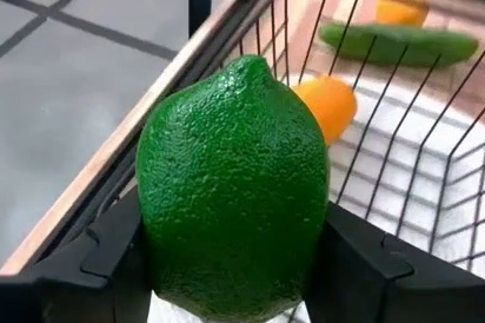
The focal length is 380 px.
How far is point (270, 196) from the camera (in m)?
0.077
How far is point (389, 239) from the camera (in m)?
0.072
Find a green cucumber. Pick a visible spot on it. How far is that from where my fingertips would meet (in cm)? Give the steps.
Where the fingertips would meet: at (229, 203), depth ≈ 11.0 cm
Green cucumber: at (425, 45), depth ≈ 41.8 cm
Forward = object depth - fingertip depth = 41.8 - 11.0 = 30.8 cm
Right of the fingertips ≈ 24.6 cm
Down from the fingertips ≈ -12.0 cm
Straight-line distance = sqrt(forward^2 + right^2 + down^2) = sqrt(30.8^2 + 24.6^2 + (-12.0)^2) = 41.2 cm
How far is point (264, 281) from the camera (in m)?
0.080
